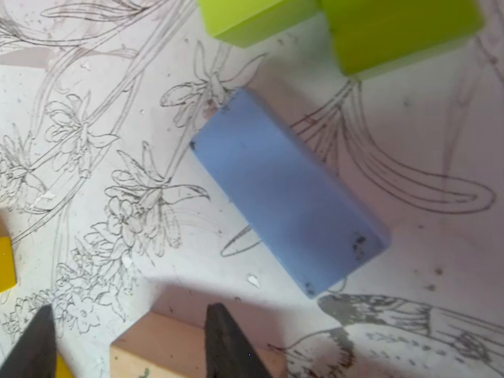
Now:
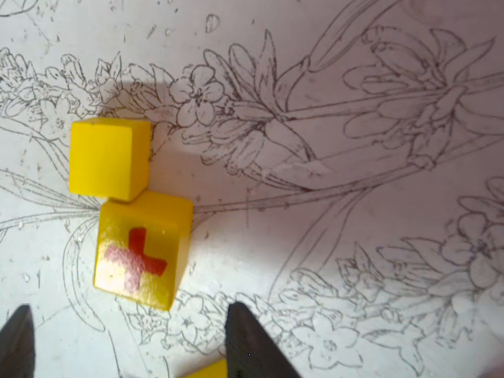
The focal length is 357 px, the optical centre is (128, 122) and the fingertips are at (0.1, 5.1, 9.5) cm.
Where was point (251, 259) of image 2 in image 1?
[40, 266]
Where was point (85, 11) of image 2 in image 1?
out of view
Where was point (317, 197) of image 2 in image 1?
[53, 213]
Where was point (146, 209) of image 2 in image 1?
out of view
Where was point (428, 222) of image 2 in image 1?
[98, 211]
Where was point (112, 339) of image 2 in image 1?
[0, 345]
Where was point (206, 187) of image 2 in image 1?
[13, 226]
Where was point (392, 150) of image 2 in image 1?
[72, 172]
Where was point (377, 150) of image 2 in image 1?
[67, 174]
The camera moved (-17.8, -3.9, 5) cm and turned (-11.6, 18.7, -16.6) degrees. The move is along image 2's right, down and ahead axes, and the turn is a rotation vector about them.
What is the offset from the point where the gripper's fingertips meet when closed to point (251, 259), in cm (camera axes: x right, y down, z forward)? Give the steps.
Match in image 1: (40, 266)
Lens distortion: small
With the camera's turn undone = (40, 266) rotated by (11.6, -18.7, 16.6) degrees = (-123, 152)
Disparity in x = -123 − 251 = -374 px
Pixels from centre = -123 − 128 = -251 px
Depth = (focal length × move right − pixels from centre × move ahead) / disparity = (357 × (-17.8) − (-251) × 5) / (-374) = (-6354.6 − (-1255)) / (-374) = -5099.6 / (-374) = 13.6 cm
Right of the camera ≈ 4.7 cm
Down from the camera ≈ 4.9 cm
Offset = (right, down, depth) − fingertips = (4.7, 4.9, 13.6) − (0.1, 5.1, 9.5) = (4.6, -0.2, 4.1) cm
Would the fingertips close on that exact spot? no
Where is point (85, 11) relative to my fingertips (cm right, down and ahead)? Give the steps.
Match in image 1: out of view, so can't triangulate
Depth ≈ 15.3 cm
Right of the camera ≈ -1.8 cm
Down from the camera ≈ -4.4 cm
Offset = (right, down, depth) − fingertips = (-1.8, -4.4, 15.3) − (0.1, 5.1, 9.5) = (-1.9, -9.5, 5.8) cm
Would the fingertips close on that exact spot? no
